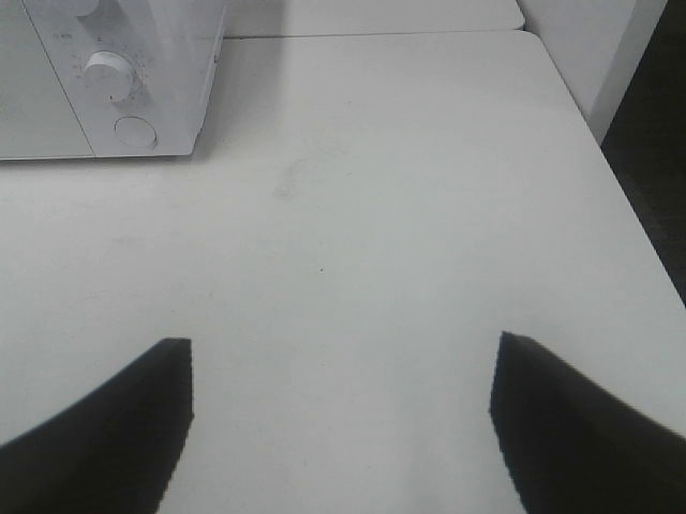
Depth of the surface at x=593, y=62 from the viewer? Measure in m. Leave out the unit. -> 0.580
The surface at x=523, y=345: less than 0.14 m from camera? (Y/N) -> Y
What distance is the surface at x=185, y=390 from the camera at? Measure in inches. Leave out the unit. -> 4.5
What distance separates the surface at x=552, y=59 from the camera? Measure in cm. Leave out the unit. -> 66.4
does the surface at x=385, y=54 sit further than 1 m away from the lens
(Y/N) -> N
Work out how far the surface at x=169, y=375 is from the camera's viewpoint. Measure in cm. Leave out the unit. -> 10.3
